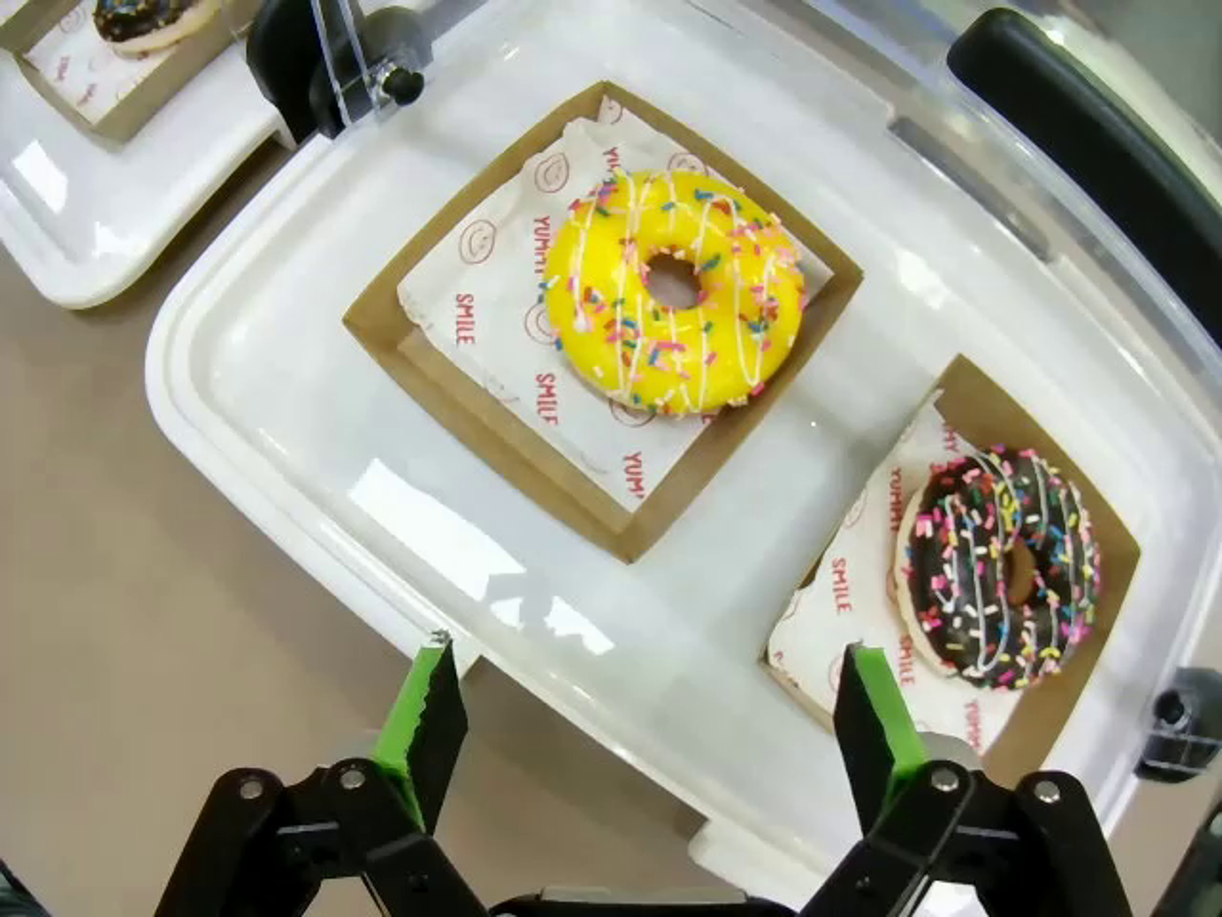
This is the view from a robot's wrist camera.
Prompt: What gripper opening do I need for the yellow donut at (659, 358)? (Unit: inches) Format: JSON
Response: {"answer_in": 3.6}

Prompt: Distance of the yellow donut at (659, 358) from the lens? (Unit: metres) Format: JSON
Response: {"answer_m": 0.226}

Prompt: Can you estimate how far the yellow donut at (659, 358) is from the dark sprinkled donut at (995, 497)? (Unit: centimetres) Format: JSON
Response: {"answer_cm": 13.2}

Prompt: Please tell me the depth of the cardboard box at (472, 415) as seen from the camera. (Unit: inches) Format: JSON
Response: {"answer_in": 9.7}

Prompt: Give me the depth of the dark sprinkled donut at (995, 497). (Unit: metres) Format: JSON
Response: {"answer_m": 0.227}

